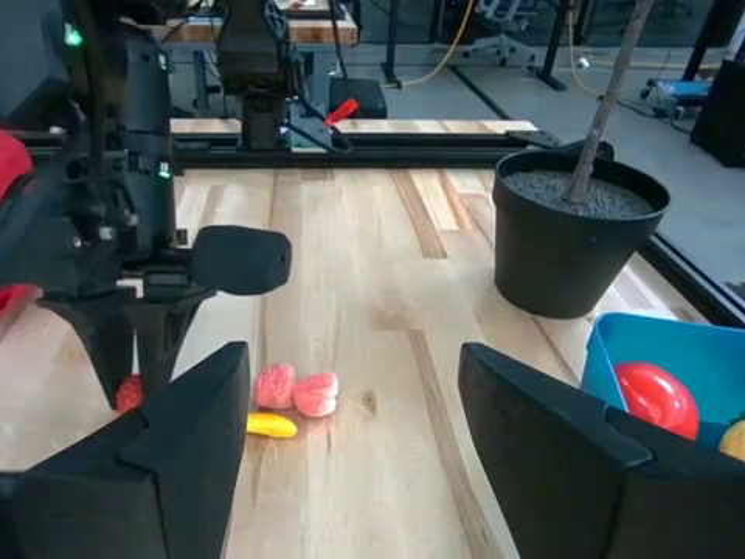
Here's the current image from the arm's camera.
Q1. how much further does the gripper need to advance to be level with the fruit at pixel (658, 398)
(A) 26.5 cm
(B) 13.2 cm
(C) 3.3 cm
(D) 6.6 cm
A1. B

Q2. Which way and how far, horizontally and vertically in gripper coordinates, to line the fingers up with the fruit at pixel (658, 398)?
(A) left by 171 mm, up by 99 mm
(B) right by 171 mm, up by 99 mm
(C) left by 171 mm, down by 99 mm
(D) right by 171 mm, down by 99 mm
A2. D

